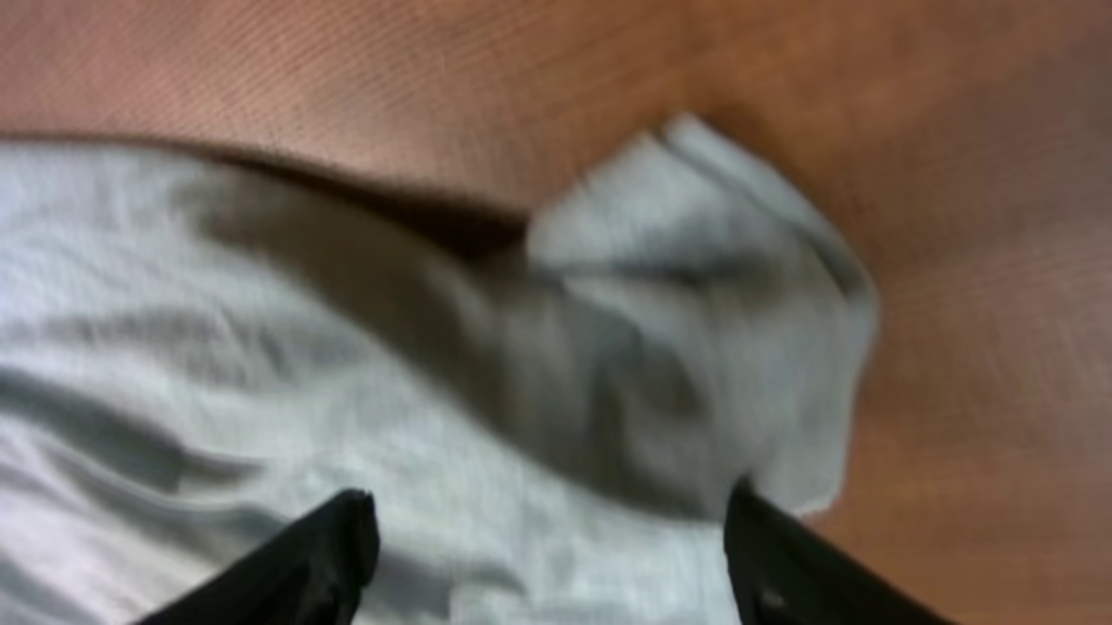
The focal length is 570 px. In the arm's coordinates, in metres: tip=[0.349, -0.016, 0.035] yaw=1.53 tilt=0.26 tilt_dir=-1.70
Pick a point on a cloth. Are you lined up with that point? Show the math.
Cloth: pixel (264, 356)
Where the gripper would land: (590, 408)
Offset right in the image ≈ -0.089 m
Offset up in the image ≈ -0.002 m
Image right, in the arm's axes = (cos(yaw), sin(yaw)) = (cos(1.53), sin(1.53)) = (0.041, 0.999)
Image up, in the arm's axes = (-sin(yaw), cos(yaw)) = (-0.999, 0.041)
Move = offset right * image right + offset up * image up = -0.089 * (0.041, 0.999) + (-0.002) * (-0.999, 0.041) = (-0.002, -0.089) m
Goal = tip + move = (0.349, -0.016) + (-0.002, -0.089) = (0.347, -0.105) m
Distance to move = sqrt((-0.002)^2 + (-0.089)^2) = 0.089 m
Lined up (within 0.02 m)? 0.089 >= 0.02, so no
